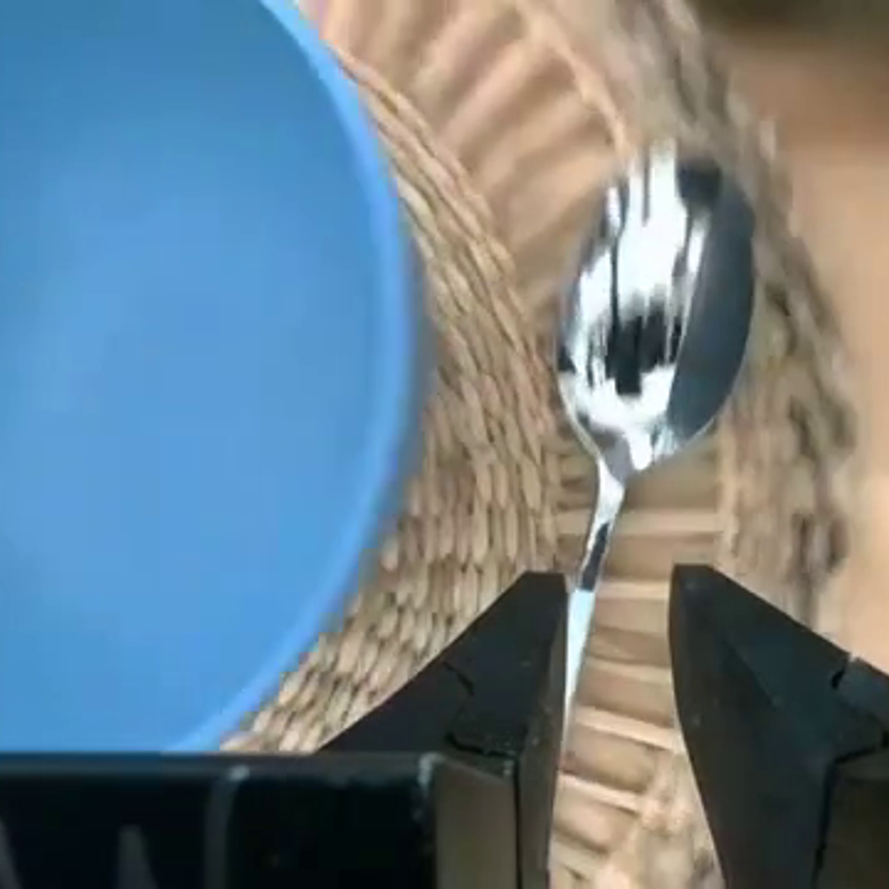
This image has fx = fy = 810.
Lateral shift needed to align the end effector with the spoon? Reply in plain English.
1.1 centimetres right, roughly.
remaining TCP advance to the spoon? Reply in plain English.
6.3 centimetres along the approach axis.
